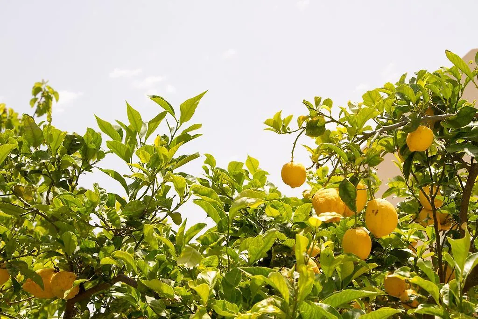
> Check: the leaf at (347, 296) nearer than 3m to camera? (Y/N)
Y.
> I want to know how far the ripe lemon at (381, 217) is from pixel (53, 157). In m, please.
0.90m.
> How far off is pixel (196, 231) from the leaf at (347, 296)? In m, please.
0.42m.
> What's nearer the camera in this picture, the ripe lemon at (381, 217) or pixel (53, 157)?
The ripe lemon at (381, 217).
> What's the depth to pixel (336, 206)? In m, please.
1.46m.
